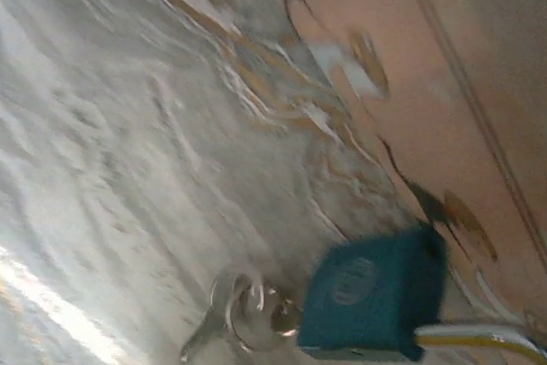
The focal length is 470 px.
From the viewpoint of someone standing in front of the camera but facing away from the lens, on which side, left or right, does the padlock sit relative to the key at column 203, row 339? right
Which half of the photo would a careless crop have to discard to lose the padlock, right or left? right
